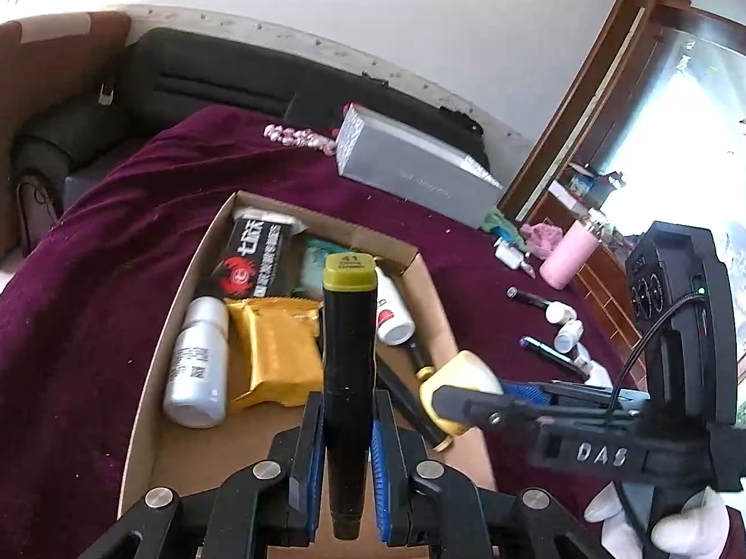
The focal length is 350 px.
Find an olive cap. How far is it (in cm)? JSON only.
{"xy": [350, 275], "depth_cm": 8.3}
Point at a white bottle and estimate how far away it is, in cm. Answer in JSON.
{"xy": [196, 368], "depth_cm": 16.4}
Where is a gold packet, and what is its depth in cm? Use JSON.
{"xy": [281, 357], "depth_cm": 19.5}
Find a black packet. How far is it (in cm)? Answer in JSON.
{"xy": [250, 266], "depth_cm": 23.2}
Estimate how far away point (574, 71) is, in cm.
129.4
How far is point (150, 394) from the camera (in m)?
0.146
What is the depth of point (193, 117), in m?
0.494
